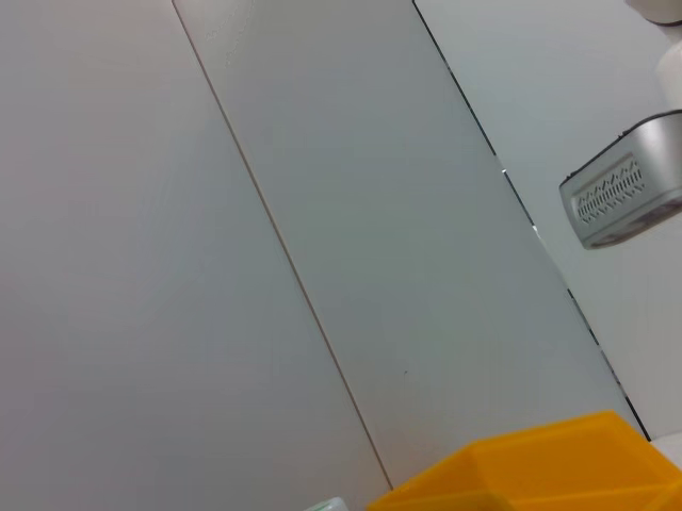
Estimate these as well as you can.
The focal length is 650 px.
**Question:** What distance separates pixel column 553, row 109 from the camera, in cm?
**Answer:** 86.0 cm

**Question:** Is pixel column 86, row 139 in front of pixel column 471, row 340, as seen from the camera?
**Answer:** yes

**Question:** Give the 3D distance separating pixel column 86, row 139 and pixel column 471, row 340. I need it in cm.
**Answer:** 46.3 cm

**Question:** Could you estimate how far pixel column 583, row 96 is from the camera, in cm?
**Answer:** 82.9 cm

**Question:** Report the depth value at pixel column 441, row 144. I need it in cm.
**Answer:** 87.8 cm

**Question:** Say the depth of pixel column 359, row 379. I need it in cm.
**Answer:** 64.7 cm

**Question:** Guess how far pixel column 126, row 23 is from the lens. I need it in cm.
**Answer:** 67.5 cm

